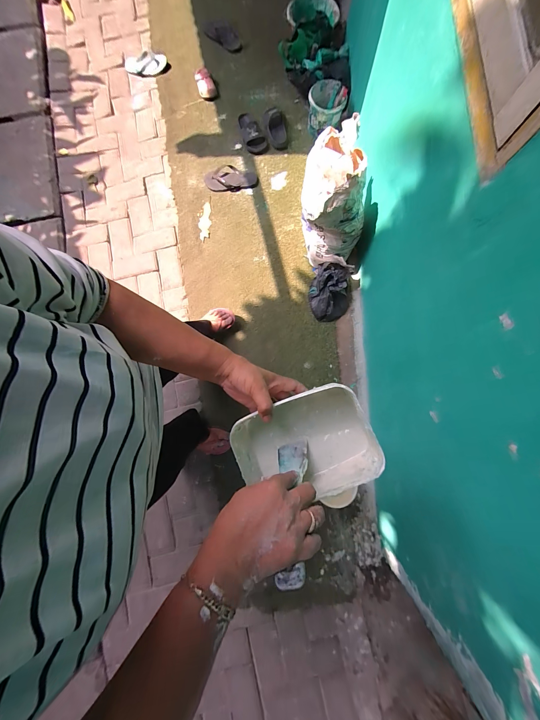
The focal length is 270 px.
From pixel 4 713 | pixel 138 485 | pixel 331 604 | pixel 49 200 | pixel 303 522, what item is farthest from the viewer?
pixel 49 200

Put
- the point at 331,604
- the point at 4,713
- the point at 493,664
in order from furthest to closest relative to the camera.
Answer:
1. the point at 331,604
2. the point at 493,664
3. the point at 4,713

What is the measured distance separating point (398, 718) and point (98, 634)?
58.68 inches

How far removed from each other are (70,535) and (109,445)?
0.063 meters

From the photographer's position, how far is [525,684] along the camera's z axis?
1.436ft

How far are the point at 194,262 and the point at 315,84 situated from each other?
3.354ft

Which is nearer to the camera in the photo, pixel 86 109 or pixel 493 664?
pixel 493 664

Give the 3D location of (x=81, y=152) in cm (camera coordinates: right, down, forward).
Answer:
(-110.0, -122.9, 152.6)

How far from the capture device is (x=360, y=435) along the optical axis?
0.449m

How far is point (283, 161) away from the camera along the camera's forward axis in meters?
1.303

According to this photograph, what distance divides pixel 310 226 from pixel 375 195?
273mm

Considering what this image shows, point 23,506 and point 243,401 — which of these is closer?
point 23,506

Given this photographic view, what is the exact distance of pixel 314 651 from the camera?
3.697 ft

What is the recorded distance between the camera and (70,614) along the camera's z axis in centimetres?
20.1

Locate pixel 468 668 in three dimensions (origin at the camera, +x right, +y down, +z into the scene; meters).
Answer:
(0.393, 0.598, 0.580)

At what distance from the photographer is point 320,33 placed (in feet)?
3.740

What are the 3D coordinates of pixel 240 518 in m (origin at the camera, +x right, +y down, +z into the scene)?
(-0.030, 0.162, 0.303)

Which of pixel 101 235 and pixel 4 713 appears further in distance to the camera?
pixel 101 235

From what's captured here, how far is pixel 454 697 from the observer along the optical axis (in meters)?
1.075

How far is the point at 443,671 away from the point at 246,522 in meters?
1.415

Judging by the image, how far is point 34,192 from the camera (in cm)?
143.0

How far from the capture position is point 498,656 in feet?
1.634

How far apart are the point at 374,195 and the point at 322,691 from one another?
6.057 feet
